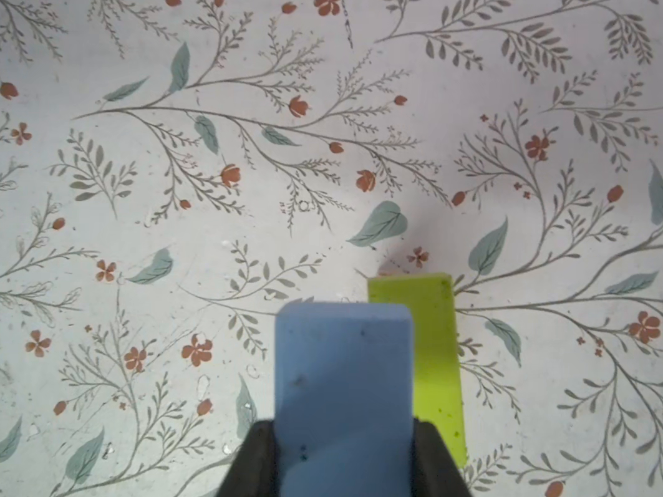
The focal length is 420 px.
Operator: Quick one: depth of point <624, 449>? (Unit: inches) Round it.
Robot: 9 in
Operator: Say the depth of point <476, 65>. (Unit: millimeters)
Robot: 227 mm
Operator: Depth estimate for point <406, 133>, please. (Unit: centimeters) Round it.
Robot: 23 cm
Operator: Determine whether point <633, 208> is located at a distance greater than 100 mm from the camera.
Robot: yes
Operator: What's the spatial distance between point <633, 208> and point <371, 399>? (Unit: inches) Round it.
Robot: 8 in
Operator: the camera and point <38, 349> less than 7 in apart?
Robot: no
